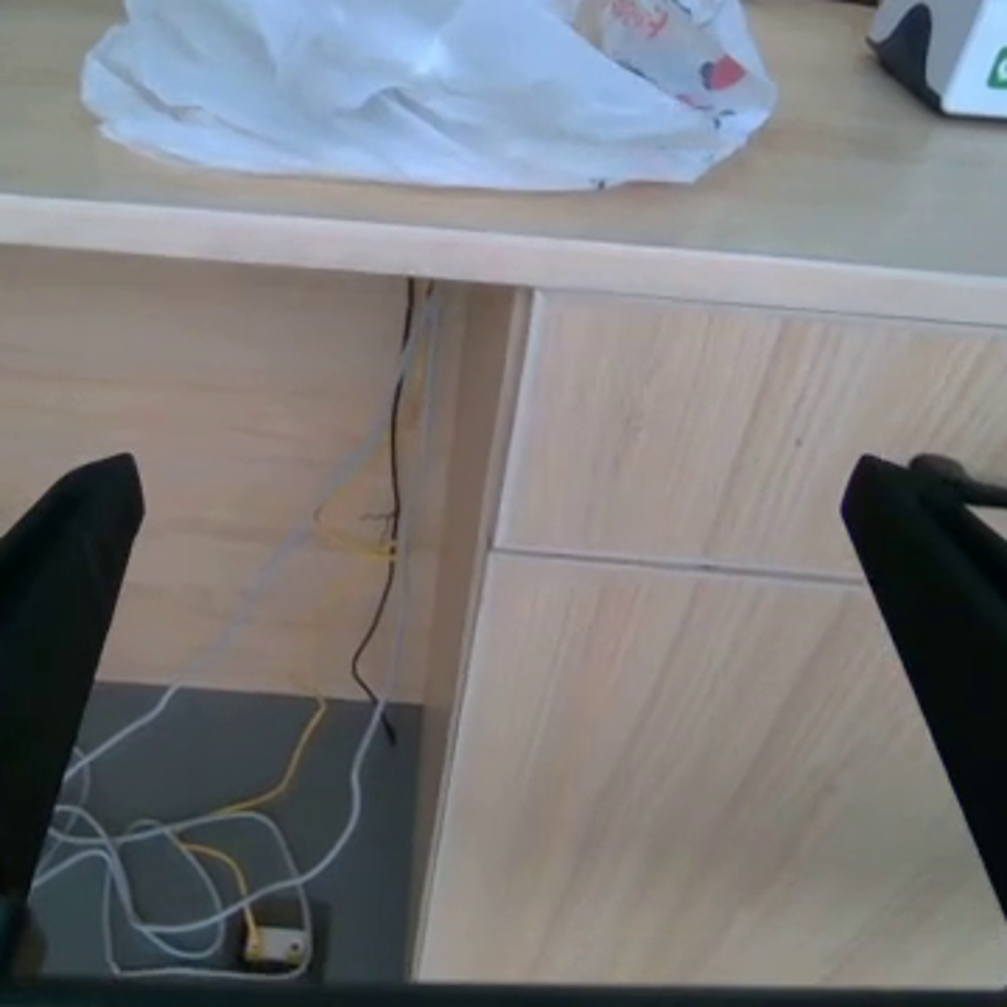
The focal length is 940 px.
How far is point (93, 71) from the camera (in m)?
0.375
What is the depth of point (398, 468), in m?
1.008
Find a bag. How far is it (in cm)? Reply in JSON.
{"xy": [429, 93], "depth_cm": 30.0}
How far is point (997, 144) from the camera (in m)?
0.427
